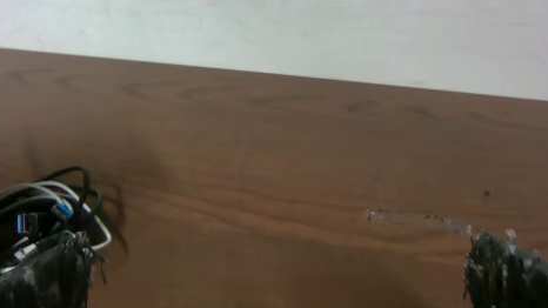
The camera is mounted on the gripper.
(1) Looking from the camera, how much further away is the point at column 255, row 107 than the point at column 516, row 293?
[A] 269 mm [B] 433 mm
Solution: B
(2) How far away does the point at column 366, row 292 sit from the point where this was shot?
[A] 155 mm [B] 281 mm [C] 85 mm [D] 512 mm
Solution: B
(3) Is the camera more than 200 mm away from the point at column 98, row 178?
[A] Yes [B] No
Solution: A
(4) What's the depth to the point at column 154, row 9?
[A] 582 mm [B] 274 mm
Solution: A
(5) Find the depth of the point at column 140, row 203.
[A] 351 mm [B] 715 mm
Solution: A
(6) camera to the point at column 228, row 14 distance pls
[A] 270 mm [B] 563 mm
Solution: B
